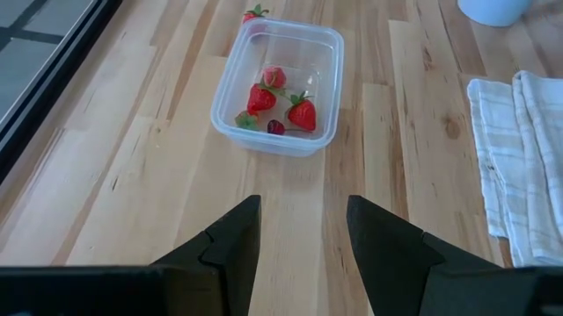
Operator: To pick up the container @ x=292, y=45, how wide is it across? Don't use digits.
Robot: thirteen centimetres
